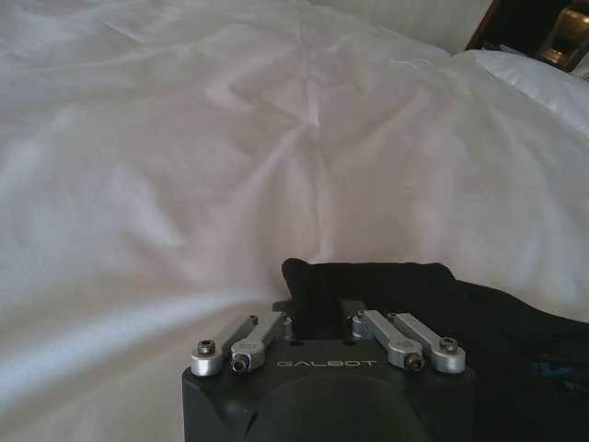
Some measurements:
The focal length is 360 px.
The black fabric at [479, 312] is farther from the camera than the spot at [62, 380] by 10 centimetres.
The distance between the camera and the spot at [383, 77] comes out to 62 centimetres.
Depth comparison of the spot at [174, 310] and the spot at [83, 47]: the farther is the spot at [83, 47].
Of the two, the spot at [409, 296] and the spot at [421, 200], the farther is the spot at [421, 200].
